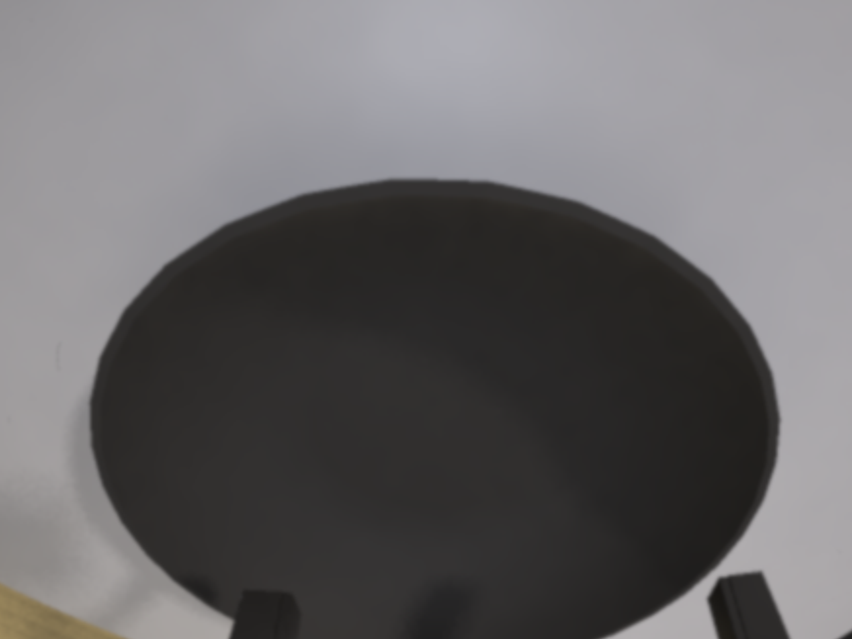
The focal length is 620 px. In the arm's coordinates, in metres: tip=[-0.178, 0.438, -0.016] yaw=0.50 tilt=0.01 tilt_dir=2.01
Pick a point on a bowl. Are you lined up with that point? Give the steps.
Bowl: pixel (436, 421)
Spot straight below the gripper: (494, 411)
Gap right in the picture: about -0.017 m
Gap up in the picture: about -0.003 m
Picture right, in the arm's axes = (cos(yaw), sin(yaw)) = (cos(0.50), sin(0.50)) = (0.878, 0.479)
Picture up, in the arm's axes = (-sin(yaw), cos(yaw)) = (-0.479, 0.878)
Move = gap right * picture right + gap up * picture up = -0.017 * (0.878, 0.479) + (-0.003) * (-0.479, 0.878) = (-0.013, -0.011) m
Goal = tip + move = (-0.178, 0.438) + (-0.013, -0.011) = (-0.191, 0.427) m
Distance to move = sqrt((-0.013)^2 + (-0.011)^2) = 0.017 m
Lined up (within 0.02 m)? 0.017 < 0.02, so yes
